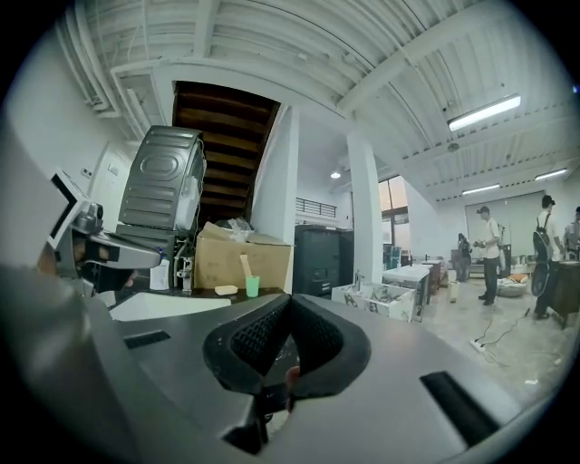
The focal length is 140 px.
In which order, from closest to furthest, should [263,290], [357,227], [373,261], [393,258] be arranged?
1. [263,290]
2. [373,261]
3. [357,227]
4. [393,258]

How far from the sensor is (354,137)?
4.951ft

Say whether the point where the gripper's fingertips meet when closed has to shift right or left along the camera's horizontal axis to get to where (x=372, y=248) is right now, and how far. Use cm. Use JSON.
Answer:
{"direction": "right", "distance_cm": 82.9}

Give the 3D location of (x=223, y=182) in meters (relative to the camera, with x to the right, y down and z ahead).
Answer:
(-1.128, -0.761, 2.121)

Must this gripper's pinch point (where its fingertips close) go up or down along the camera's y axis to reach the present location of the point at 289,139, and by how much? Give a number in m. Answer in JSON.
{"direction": "up", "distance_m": 0.935}

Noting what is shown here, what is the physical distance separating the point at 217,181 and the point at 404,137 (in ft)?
10.632

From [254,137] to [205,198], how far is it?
1354 mm

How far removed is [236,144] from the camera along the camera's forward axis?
5.392ft

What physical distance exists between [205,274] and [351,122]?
2.145m

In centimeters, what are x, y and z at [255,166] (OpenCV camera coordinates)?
(-53.9, -94.4, 197.0)

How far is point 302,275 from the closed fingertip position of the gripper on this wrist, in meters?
1.237

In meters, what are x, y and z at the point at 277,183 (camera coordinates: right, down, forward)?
(-0.128, -0.454, 1.368)

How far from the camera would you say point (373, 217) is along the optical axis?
128.2cm

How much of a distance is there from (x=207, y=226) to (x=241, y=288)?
653mm

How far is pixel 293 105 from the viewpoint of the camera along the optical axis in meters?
1.258

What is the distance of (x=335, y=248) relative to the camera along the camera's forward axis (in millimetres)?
1443

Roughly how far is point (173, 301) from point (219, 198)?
2.182 metres

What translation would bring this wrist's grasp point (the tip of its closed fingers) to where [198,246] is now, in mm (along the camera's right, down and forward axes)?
(-487, 46, 544)

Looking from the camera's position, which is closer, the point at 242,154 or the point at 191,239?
the point at 191,239

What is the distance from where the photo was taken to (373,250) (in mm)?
1232

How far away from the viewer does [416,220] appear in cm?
423.1

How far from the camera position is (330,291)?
1316mm

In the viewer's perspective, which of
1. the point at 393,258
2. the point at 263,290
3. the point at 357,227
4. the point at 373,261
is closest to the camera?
the point at 263,290

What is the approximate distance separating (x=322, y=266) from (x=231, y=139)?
6.542 feet

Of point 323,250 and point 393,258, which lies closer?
point 323,250

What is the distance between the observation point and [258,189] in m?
2.351

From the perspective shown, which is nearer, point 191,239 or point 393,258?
point 191,239
